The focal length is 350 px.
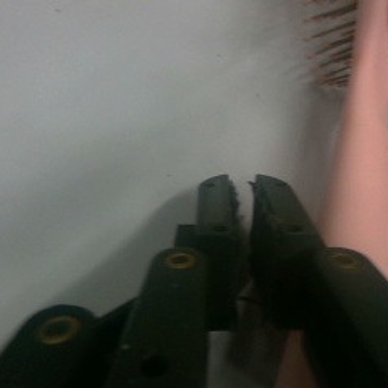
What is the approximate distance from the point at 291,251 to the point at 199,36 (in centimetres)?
10.1

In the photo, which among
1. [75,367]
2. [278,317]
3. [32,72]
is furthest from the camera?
[32,72]

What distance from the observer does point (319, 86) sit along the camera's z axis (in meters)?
0.13

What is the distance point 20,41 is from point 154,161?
70 mm

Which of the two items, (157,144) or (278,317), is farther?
(157,144)

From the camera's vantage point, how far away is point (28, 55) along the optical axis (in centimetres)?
13.0

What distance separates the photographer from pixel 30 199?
0.364 ft

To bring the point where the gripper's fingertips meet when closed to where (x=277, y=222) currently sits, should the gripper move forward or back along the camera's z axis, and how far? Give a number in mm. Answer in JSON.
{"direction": "back", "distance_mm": 34}

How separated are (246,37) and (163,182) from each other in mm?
70

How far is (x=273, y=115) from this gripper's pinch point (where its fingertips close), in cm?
4.2

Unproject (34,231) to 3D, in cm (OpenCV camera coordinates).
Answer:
(-4.8, 1.1, 10.8)

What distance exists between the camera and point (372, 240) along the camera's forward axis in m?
0.08

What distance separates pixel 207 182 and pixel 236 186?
12 millimetres

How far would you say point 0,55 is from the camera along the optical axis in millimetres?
129

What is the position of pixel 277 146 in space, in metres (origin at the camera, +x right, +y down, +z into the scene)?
(0.030, -0.017, 0.123)

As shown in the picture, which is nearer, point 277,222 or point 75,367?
point 75,367

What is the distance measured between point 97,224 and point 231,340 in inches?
2.08

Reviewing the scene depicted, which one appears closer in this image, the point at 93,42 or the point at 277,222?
the point at 277,222

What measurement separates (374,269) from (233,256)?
28 mm

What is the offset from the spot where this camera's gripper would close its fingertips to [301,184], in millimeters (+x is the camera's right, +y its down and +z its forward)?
(22, -11, 6)

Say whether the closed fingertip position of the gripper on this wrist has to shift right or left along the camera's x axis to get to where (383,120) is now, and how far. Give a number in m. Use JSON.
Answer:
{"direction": "right", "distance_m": 0.037}

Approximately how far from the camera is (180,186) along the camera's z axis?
116 mm

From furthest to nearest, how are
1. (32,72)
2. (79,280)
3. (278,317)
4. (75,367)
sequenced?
(32,72) > (79,280) > (278,317) > (75,367)

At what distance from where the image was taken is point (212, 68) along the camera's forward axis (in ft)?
0.44

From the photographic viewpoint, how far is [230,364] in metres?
0.10

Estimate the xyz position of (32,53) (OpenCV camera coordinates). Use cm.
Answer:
(-5.9, -5.1, 13.0)

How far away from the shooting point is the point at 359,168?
88 millimetres
